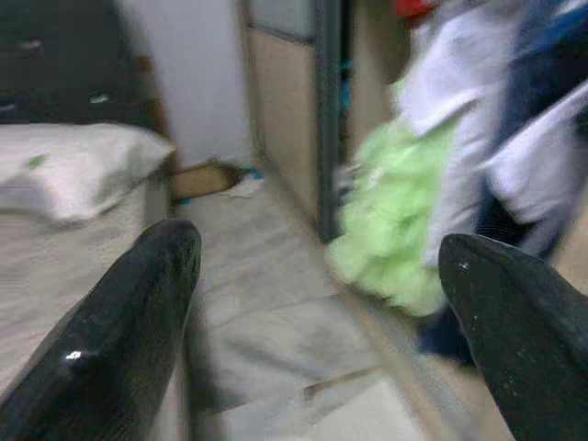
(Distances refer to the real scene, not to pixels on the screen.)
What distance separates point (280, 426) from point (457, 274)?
2.869 ft

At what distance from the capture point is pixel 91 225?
846 mm

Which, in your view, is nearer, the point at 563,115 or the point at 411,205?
the point at 563,115

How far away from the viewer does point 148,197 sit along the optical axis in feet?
3.26

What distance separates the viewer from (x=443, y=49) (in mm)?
670

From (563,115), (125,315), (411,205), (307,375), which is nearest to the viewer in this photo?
(125,315)

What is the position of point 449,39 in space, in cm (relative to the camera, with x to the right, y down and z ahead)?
(27.1, -32.3, 66.5)

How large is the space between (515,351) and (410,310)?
30.78 inches

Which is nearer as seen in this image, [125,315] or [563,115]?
[125,315]

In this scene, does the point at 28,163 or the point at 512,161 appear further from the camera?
the point at 28,163

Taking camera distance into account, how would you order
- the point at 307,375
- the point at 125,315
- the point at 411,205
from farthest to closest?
1. the point at 307,375
2. the point at 411,205
3. the point at 125,315

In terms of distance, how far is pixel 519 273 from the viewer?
0.237 feet

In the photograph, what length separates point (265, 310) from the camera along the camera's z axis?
44.24 inches

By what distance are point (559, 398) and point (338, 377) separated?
3.123 ft

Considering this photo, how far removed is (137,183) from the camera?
3.298ft

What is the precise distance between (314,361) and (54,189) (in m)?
0.75

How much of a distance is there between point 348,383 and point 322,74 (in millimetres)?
799

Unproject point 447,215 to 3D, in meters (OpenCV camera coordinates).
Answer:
(0.285, -0.009, 0.711)

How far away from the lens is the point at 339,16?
3.083ft

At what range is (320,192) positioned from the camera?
118.1cm

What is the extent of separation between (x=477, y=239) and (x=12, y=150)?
1087 mm

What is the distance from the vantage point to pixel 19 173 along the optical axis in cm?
85.1

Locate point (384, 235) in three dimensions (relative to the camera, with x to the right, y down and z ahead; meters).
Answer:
(0.181, 0.033, 0.787)
